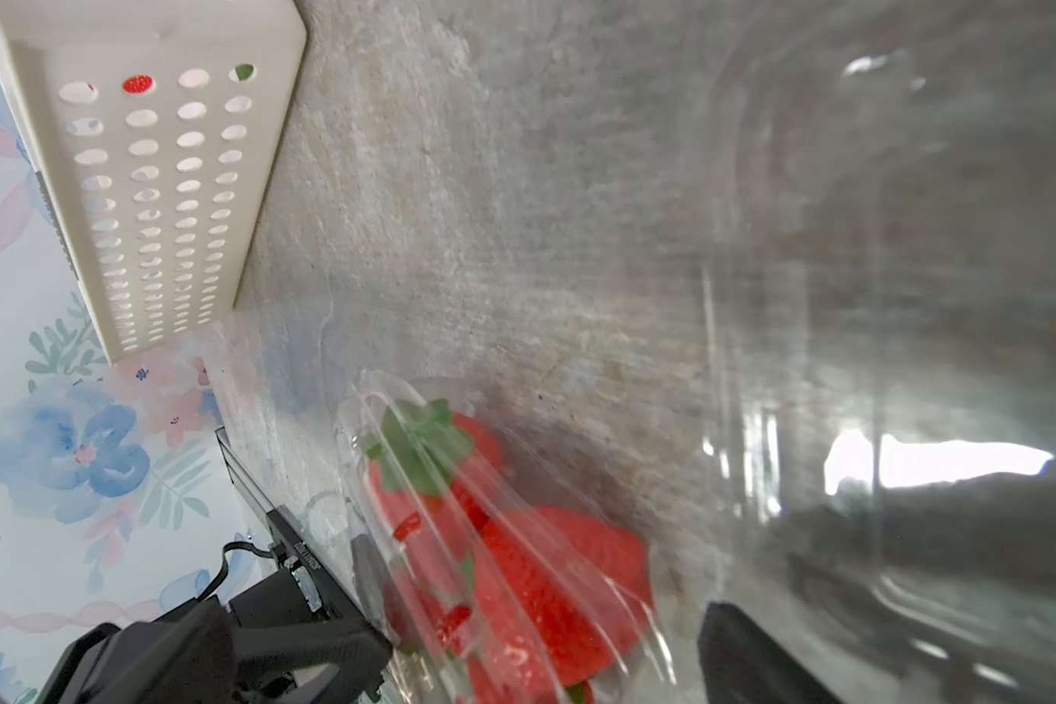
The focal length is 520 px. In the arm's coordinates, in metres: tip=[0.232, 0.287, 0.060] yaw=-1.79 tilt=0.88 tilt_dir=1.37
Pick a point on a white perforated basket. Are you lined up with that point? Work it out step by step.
White perforated basket: at (136, 14)
Where the gripper would land if lowered vertically: (639, 500)
Gap right in the image ≈ -0.137 m
Gap up in the image ≈ 0.095 m
Image right, in the arm's axes = (cos(yaw), sin(yaw)) = (cos(-1.79), sin(-1.79)) = (-0.217, -0.976)
Image up, in the arm's axes = (-sin(yaw), cos(yaw)) = (0.976, -0.217)
Move = gap right × image right + gap up × image up = -0.137 × (-0.217, -0.976) + 0.095 × (0.976, -0.217) = (0.122, 0.113) m
Target = tip + move = (0.232, 0.287) + (0.122, 0.113) = (0.354, 0.400) m
Distance to move = √(0.122² + 0.113²) = 0.166 m
Lined up (within 0.02 m)? 0.166 ≥ 0.02, so no
